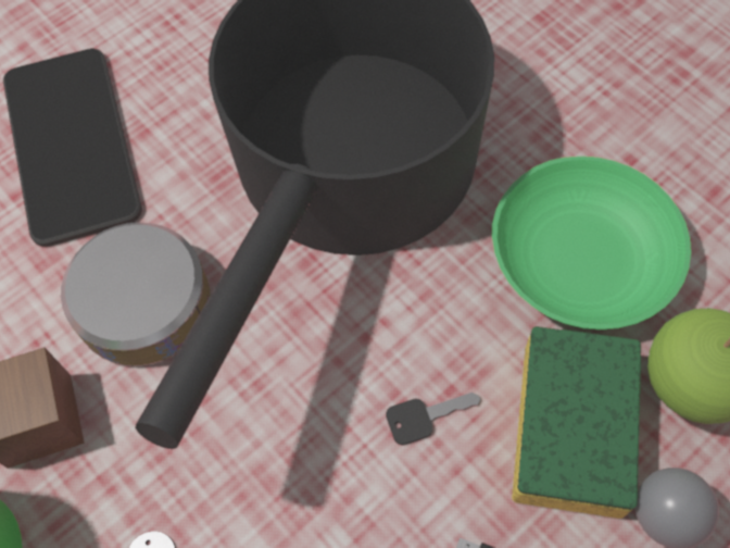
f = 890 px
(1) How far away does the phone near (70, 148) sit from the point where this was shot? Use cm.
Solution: 60.9 centimetres
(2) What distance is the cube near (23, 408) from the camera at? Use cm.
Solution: 48.8 centimetres
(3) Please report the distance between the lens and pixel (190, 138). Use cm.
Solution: 62.0 centimetres
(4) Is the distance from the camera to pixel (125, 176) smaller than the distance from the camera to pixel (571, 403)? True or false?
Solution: False
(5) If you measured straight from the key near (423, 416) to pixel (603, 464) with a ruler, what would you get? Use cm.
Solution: 10.6 centimetres
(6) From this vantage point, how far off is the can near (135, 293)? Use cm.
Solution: 52.9 centimetres
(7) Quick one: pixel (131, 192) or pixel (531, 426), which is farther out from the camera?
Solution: Pixel (131, 192)
